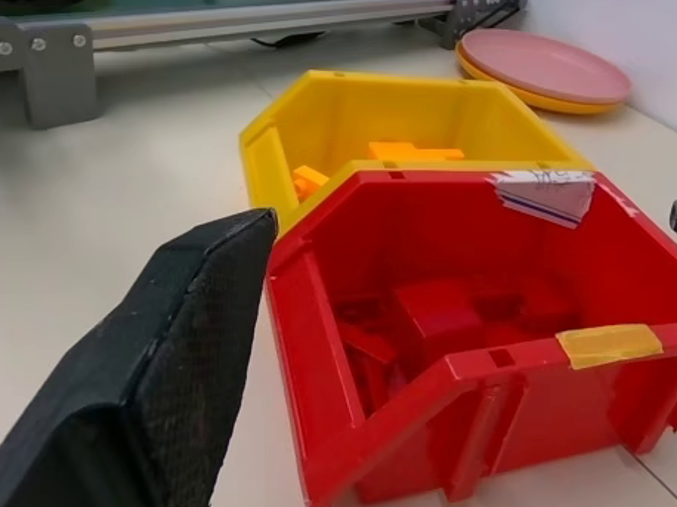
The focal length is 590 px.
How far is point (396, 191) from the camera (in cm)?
26.2
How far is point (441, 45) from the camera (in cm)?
72.5
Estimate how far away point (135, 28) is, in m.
0.409
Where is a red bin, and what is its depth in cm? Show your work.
Location: (427, 300)
Edge pixels: (462, 172), (516, 467)
Span in the image = √((516 − 462)² + (467 − 172)²) = 300 px
True span ≈ 12.7 cm
Distance = focal length × true span / span in the image = 590 × 12.7 / 300 = 25.0 cm
